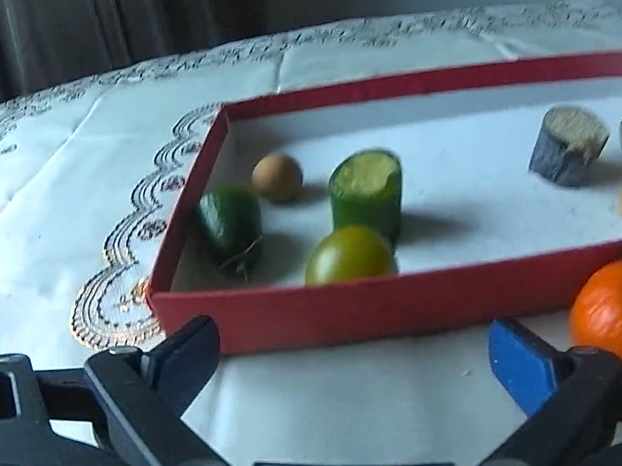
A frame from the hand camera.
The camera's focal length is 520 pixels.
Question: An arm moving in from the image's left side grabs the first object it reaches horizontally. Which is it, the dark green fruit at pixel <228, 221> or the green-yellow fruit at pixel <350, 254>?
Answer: the dark green fruit

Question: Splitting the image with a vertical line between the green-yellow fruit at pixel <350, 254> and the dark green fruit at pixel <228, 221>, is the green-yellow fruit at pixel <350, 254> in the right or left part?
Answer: right

